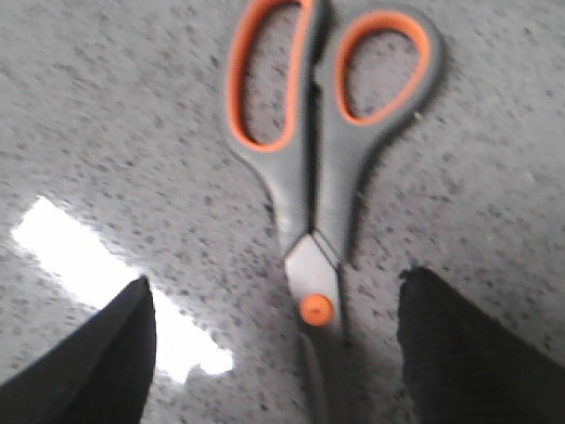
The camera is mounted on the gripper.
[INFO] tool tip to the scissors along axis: 7.2 cm
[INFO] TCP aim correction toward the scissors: right 1.1 cm / up 0.7 cm
